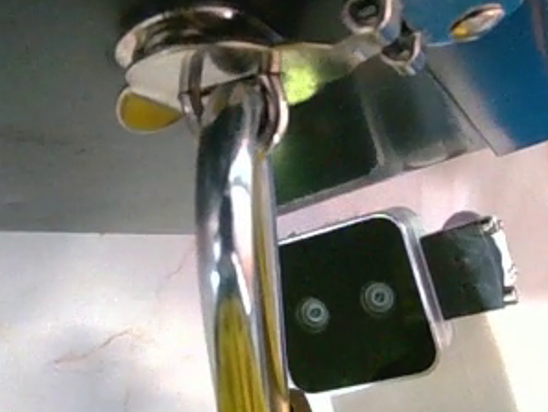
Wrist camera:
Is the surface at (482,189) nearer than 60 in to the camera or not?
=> Yes.
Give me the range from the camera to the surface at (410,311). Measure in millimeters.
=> 181 mm.
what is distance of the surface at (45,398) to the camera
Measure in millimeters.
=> 184 mm.
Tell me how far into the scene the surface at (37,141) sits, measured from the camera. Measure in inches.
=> 3.7 in.
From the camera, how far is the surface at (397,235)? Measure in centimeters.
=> 18.1 cm.
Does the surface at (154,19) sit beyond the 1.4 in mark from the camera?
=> Yes.
